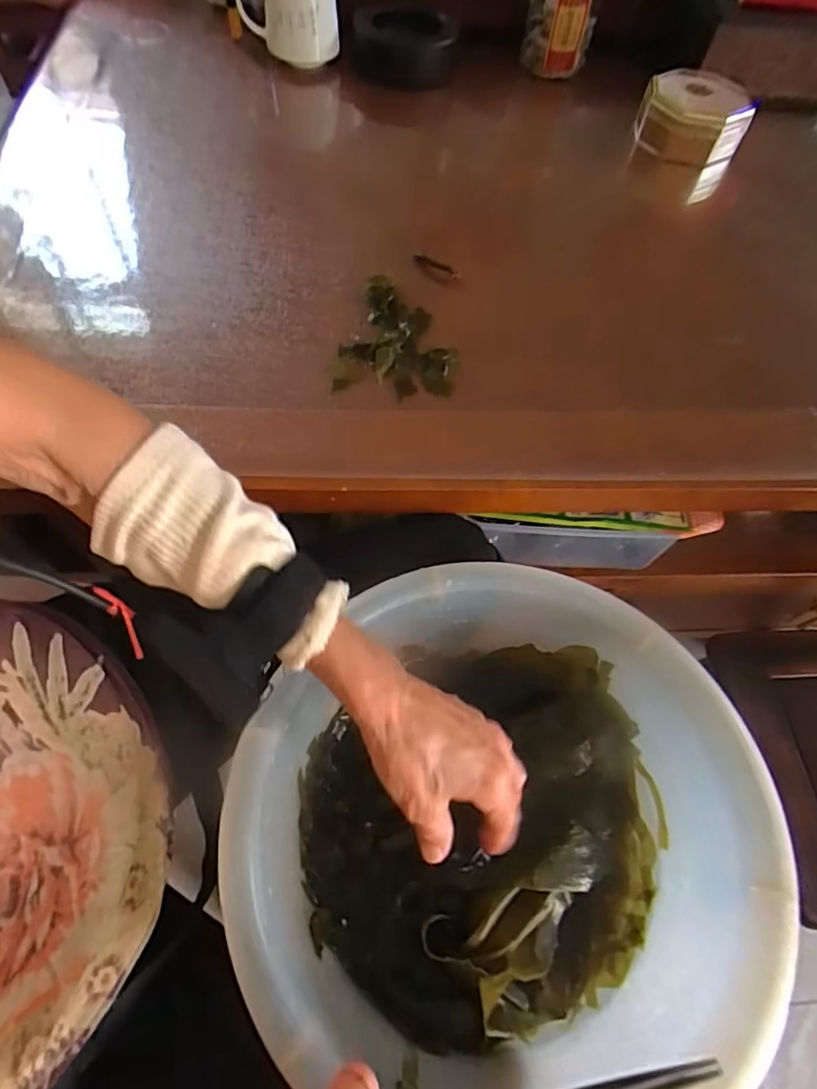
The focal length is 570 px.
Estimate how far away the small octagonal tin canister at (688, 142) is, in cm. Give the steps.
Opposite edges: (742, 86), (681, 200)
Actual span ≈ 16.1 cm
Span in the image = √((742 − 681)² + (200 − 86)²) = 129 px
Distance = focal length × actual span ÷ span in the image = 570 × 16.1 ÷ 129 = 71.1 cm
